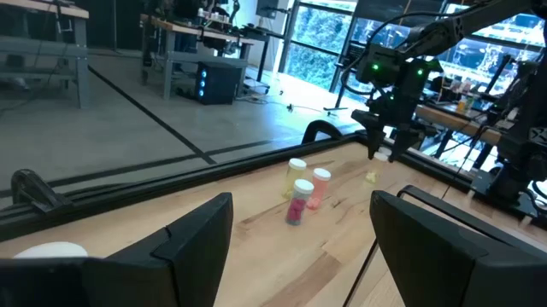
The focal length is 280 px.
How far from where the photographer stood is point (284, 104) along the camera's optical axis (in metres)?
3.594

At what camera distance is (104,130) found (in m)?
2.003

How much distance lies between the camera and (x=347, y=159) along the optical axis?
655 millimetres

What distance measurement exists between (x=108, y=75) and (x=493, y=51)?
4.270m

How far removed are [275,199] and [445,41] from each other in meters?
0.405

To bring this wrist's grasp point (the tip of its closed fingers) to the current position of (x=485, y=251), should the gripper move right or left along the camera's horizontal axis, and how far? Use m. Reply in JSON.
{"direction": "right", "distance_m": 0.035}

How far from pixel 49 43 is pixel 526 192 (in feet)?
8.851

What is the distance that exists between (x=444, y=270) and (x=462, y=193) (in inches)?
27.26

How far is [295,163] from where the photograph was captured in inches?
16.64

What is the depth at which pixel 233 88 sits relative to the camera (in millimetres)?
3172

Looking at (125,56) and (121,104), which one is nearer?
(121,104)

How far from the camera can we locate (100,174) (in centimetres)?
152.9

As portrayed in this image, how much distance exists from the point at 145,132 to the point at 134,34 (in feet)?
7.649

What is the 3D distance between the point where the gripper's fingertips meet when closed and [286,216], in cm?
29.2

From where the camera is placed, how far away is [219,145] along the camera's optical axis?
2.182m

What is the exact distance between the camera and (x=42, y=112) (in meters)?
2.033

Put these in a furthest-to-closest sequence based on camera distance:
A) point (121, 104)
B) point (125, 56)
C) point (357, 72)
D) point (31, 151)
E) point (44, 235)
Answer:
point (125, 56) → point (121, 104) → point (31, 151) → point (357, 72) → point (44, 235)

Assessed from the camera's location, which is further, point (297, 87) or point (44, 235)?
point (297, 87)

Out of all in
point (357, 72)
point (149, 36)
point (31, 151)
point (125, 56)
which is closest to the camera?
point (357, 72)

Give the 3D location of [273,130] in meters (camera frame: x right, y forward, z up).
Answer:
(-0.020, 2.755, 0.253)

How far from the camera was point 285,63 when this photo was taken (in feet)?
14.254

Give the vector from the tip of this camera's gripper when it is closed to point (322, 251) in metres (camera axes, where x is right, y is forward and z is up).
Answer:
(0.049, 0.239, -0.103)

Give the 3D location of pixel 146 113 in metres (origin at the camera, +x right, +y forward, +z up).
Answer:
(-1.153, 2.457, 0.372)

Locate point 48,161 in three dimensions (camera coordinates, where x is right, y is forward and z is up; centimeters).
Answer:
(-127.0, 152.7, -3.5)

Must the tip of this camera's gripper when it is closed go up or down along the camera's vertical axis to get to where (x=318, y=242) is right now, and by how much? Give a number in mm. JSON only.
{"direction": "down", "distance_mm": 95}

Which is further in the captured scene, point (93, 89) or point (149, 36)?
point (149, 36)

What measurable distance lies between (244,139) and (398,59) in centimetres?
195.2
